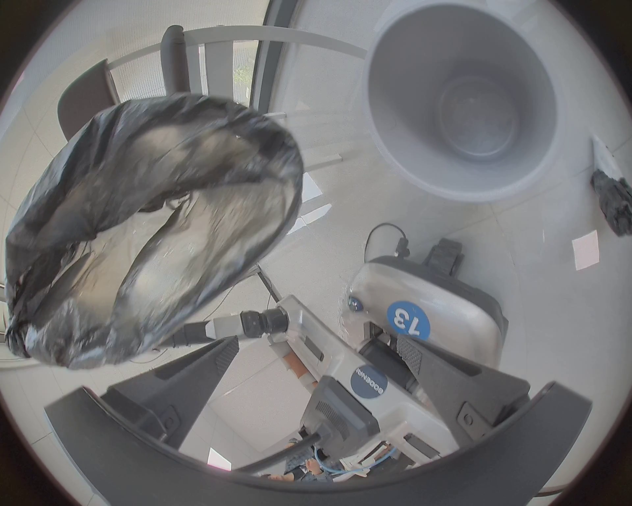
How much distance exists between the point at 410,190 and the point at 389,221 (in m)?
0.131

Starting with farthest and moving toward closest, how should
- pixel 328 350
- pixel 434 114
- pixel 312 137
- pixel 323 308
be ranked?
pixel 323 308
pixel 312 137
pixel 328 350
pixel 434 114

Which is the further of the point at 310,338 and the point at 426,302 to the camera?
the point at 310,338

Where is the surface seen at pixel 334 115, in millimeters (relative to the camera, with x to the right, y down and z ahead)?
(60, -449, 462)

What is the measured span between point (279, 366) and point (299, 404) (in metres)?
0.760

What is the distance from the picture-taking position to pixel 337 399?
0.924ft

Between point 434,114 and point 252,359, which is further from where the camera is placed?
point 252,359

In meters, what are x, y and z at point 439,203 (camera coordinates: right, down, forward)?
(0.315, -0.126, 0.366)

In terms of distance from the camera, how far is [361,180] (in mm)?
532

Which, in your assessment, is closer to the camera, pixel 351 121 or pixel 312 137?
pixel 351 121

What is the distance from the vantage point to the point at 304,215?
954 millimetres

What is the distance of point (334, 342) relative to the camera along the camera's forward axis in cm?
40.0

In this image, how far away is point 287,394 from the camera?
2448 mm

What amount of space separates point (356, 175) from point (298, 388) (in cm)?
333.7

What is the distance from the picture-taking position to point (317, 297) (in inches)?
55.65

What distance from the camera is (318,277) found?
120.6 centimetres

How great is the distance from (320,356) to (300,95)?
2.903 ft

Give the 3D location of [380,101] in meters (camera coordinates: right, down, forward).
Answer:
(0.085, -0.200, 0.171)

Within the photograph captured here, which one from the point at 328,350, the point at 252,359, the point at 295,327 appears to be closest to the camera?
the point at 328,350

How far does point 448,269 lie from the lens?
1.009ft

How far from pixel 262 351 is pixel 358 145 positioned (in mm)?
3463

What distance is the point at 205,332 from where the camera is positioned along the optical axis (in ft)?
1.264

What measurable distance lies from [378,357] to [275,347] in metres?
3.024
